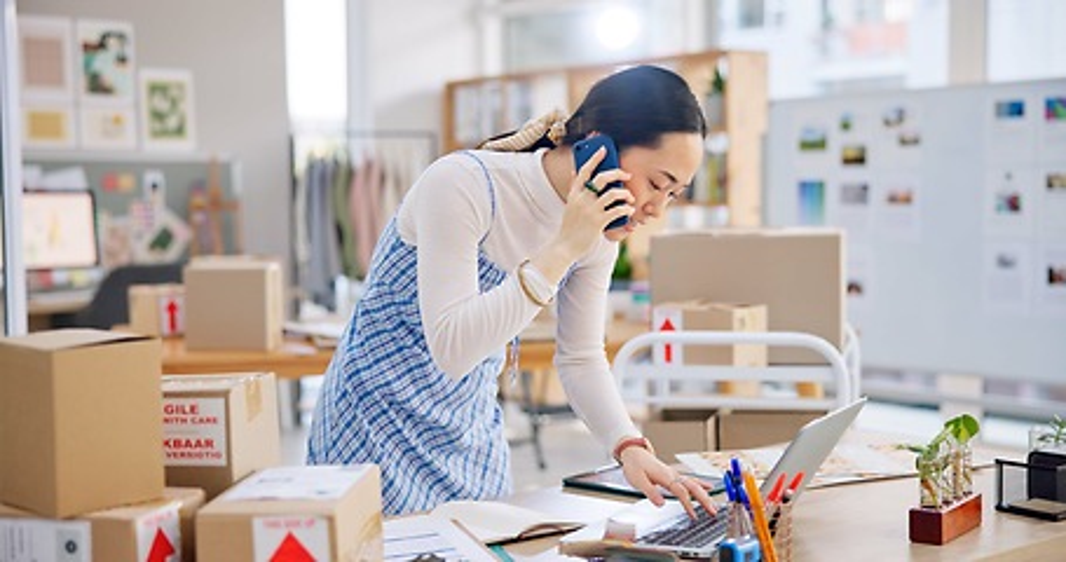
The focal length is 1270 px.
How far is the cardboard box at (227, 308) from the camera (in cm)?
365.2
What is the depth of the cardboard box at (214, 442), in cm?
137.1
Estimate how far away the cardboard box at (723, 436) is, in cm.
274.2
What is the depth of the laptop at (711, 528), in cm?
160.4
